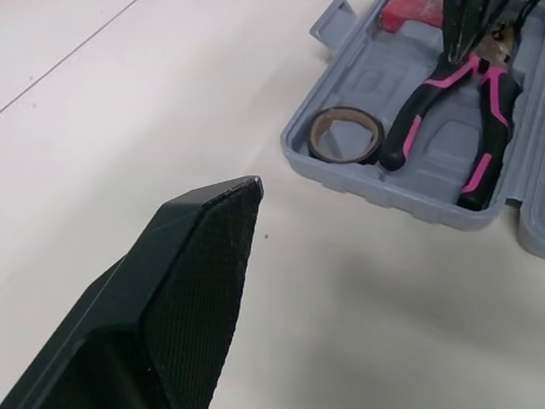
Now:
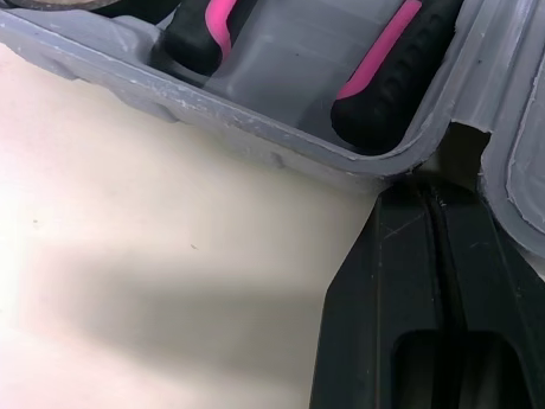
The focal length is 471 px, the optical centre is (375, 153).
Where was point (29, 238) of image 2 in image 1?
[335, 256]
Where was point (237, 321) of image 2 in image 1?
[426, 285]
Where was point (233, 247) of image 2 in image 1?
[420, 256]
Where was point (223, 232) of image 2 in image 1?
[414, 251]
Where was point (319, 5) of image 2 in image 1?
[441, 155]
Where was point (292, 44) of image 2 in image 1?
[433, 172]
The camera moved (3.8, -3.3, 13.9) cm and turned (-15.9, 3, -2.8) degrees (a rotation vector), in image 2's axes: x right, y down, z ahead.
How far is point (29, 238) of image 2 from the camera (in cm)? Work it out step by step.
Same point in image 1: (335, 256)
Lens distortion: small
Corrected for the turn = (335, 256) rotated by (15.9, -3, 2.8) degrees = (309, 121)
Shift in x = 309 - 29 = 280 px
Pixels from centre = 309 - 375 = -66 px
Depth = (focal length · move right - pixels from centre · move ahead) / shift = (471 · 3.8 - (-66) · 13.9) / 280 = (1789.8 - (-917.4)) / 280 = 2707.2 / 280 = 9.7 cm
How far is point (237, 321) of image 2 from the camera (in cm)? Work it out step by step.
Same point in image 1: (426, 285)
Lens distortion: small
Corrected for the turn = (426, 285) rotated by (15.9, -3, 2.8) degrees = (396, 152)
Shift in y = 152 - 321 = -169 px
Pixels from centre = 152 - 153 = -1 px
Depth = (focal length · move down - pixels from centre · move ahead) / shift = (471 · (-3.3) - (-1) · 13.9) / (-169) = (-1554.3 - (-13.9)) / (-169) = -1540.4 / (-169) = 9.1 cm
